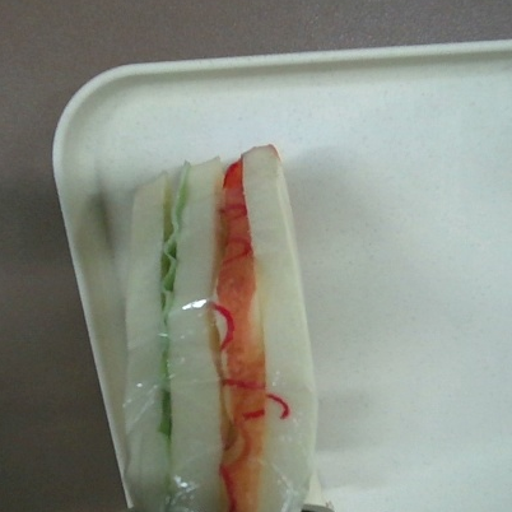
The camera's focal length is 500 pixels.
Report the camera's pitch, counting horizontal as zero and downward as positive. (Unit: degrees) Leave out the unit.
77
